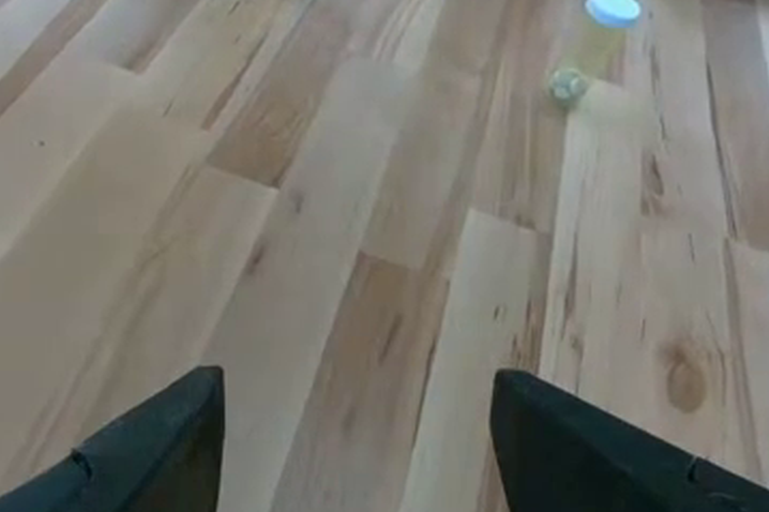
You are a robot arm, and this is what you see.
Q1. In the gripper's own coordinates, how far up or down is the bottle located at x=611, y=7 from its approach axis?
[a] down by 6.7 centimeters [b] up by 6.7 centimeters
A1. [b]

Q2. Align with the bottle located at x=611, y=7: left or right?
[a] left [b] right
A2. [b]

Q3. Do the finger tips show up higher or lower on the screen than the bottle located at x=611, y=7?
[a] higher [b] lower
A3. [b]

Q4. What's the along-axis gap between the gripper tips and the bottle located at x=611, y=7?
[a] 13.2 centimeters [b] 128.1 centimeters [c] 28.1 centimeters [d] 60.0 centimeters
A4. [c]

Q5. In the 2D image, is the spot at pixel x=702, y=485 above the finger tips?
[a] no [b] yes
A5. [a]

